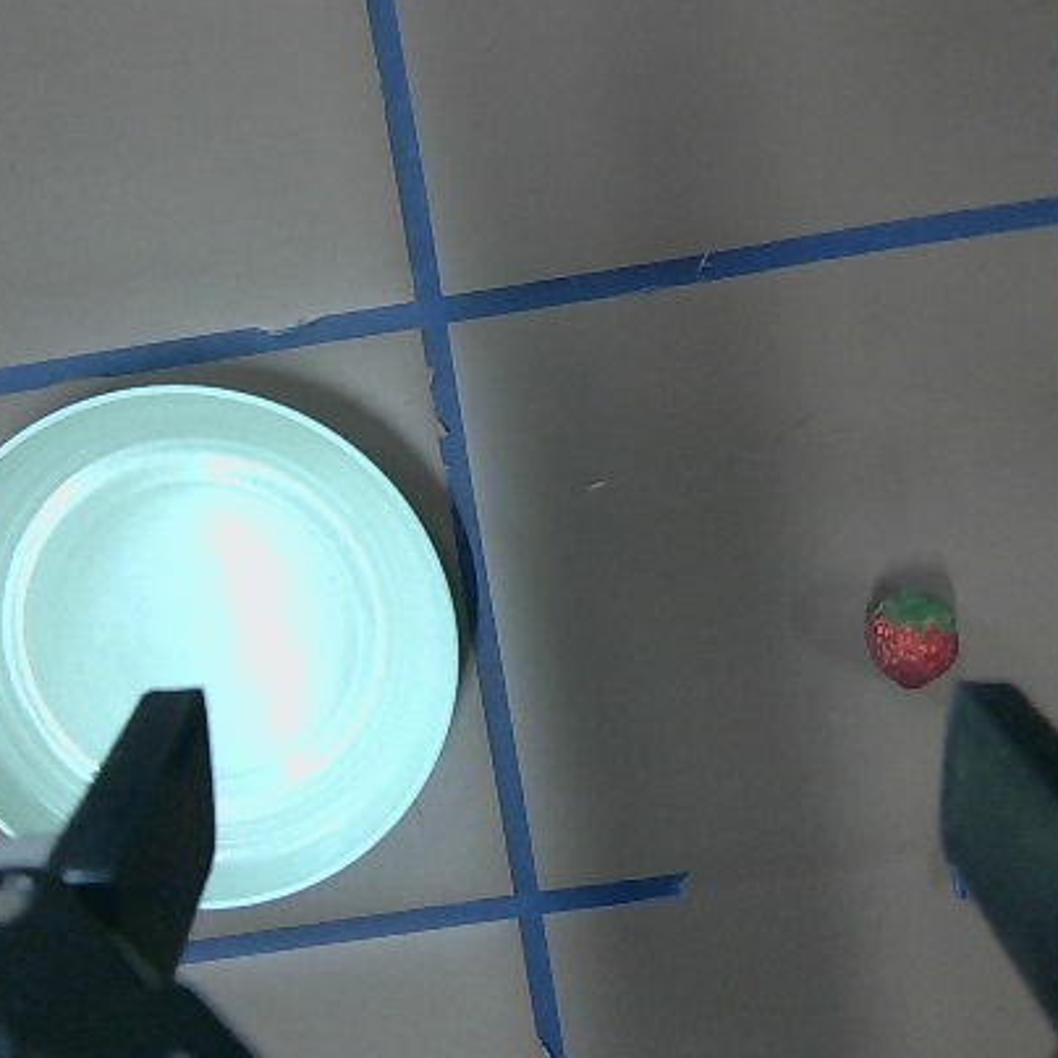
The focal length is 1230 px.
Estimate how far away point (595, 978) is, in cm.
49.3
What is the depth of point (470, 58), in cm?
42.9
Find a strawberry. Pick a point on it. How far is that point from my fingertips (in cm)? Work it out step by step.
Where the fingertips would meet: at (575, 721), depth ≈ 15.9 cm
Strawberry: at (912, 627), depth ≈ 43.8 cm
Forward = object depth - fingertip depth = 43.8 - 15.9 = 27.9 cm
Right of the fingertips ≈ 14.1 cm
Down from the fingertips ≈ 3.4 cm
Distance = √(forward² + right² + down²) = √(27.9² + 14.1² + 3.4²) = 31.4 cm
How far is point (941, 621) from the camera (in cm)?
43.7
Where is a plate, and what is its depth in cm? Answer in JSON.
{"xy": [166, 535], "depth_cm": 45.7}
